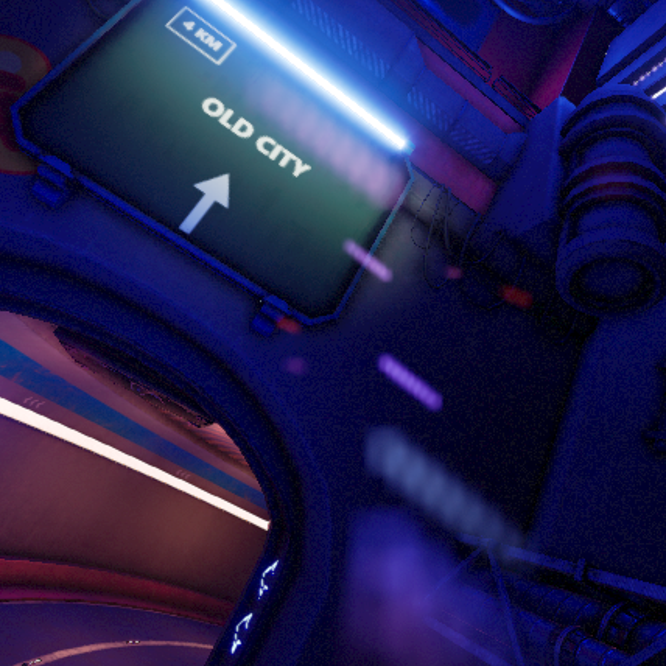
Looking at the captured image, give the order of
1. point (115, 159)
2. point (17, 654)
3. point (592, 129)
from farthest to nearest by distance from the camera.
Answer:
point (17, 654) → point (592, 129) → point (115, 159)

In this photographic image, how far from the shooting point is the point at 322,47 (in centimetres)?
1652

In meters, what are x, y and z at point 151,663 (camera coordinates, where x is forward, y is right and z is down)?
(29.11, -9.58, 17.89)

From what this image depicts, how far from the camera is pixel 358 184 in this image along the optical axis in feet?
41.8

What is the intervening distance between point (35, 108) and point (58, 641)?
85.6 feet

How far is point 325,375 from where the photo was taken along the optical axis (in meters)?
12.1

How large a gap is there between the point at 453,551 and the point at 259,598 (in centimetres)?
571

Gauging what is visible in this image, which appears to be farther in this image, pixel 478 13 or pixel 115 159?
pixel 478 13

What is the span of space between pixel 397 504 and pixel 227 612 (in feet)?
134

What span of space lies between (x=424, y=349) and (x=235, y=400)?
17.2 feet

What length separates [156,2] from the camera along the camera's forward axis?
469 inches

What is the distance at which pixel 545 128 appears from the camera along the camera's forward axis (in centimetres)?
1677

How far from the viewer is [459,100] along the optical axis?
17352mm

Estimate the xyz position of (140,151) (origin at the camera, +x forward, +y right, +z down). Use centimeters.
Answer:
(1108, -405, -392)

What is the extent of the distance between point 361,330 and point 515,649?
730cm

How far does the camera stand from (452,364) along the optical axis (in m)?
13.3

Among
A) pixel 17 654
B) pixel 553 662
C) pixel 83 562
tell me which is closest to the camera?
pixel 553 662

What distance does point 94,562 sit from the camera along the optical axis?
36436 millimetres

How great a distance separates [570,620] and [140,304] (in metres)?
11.6

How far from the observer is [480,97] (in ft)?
60.8

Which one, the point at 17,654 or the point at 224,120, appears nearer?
the point at 224,120

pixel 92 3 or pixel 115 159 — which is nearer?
pixel 115 159

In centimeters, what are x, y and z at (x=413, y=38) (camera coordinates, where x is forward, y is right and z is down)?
(1719, 295, -1058)
